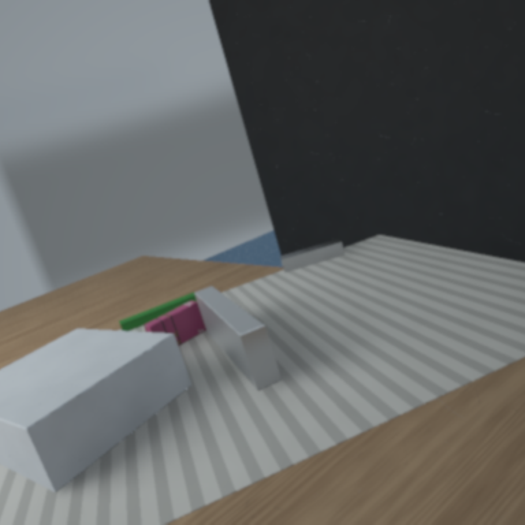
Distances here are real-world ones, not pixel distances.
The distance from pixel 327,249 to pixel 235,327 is 266 mm.
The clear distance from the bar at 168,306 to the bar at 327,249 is 106 mm.
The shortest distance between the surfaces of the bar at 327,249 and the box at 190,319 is 144 mm.
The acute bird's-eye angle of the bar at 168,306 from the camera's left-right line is 22°.
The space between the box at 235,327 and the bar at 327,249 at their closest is 140 mm.
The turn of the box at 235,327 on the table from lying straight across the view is 69°.
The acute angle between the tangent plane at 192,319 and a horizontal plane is 90°.
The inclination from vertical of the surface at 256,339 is 0°.
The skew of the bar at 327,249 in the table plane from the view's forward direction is 90°.
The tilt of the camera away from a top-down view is 76°.
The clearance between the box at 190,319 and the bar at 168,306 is 82 mm.
